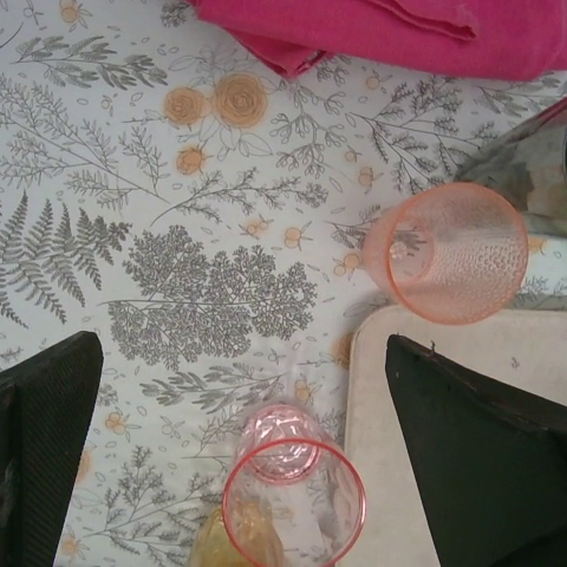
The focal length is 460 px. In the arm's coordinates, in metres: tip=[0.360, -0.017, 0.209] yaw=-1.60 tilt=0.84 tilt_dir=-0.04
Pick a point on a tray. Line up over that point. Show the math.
Tray: pixel (558, 354)
Going straight down, the gripper lands at: (242, 302)
Offset right in the image ≈ 0.238 m
Offset up in the image ≈ -0.041 m
Image right, in the arm's axes = (cos(yaw), sin(yaw)) = (cos(-1.60), sin(-1.60)) = (-0.029, -1.000)
Image up, in the arm's axes = (-sin(yaw), cos(yaw)) = (1.000, -0.029)
Move = offset right × image right + offset up × image up = 0.238 × (-0.029, -1.000) + (-0.041) × (1.000, -0.029) = (-0.048, -0.237) m
New position = tip + move = (0.360, -0.017) + (-0.048, -0.237) = (0.312, -0.254) m
Distance to move = √((-0.048)² + (-0.237)²) = 0.242 m
Lined up to begin with (within 0.02 m)? 0.242 ≥ 0.02, so no
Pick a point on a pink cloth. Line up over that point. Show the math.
Pink cloth: pixel (514, 40)
Going straight down, the gripper lands at: (242, 302)
Offset right in the image ≈ 0.182 m
Offset up in the image ≈ 0.176 m
Image right, in the arm's axes = (cos(yaw), sin(yaw)) = (cos(-1.60), sin(-1.60)) = (-0.029, -1.000)
Image up, in the arm's axes = (-sin(yaw), cos(yaw)) = (1.000, -0.029)
Move = offset right × image right + offset up × image up = 0.182 × (-0.029, -1.000) + 0.176 × (1.000, -0.029) = (0.171, -0.187) m
New position = tip + move = (0.360, -0.017) + (0.171, -0.187) = (0.531, -0.204) m
Distance to move = √(0.171² + (-0.187)²) = 0.253 m
Lined up to begin with (within 0.02 m)? 0.253 ≥ 0.02, so no
